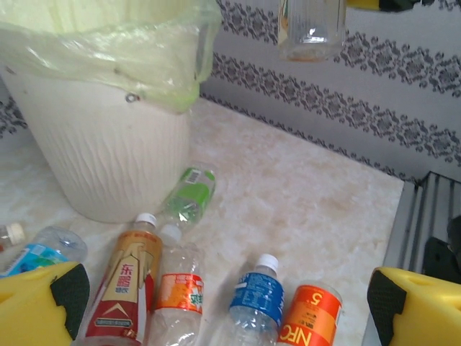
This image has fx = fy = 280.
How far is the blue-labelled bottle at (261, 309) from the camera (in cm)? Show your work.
Real span ≈ 6.0 cm
Edges: (234, 297), (281, 318)
Apparent span = sqrt((281 - 234)^2 + (318 - 297)^2) = 51 px
Distance from the camera = focal length * real span / apparent span = 280 * 6.0 / 51 = 32.9 cm
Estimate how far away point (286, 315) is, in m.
0.361
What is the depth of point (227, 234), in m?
0.467
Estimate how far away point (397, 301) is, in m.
0.080
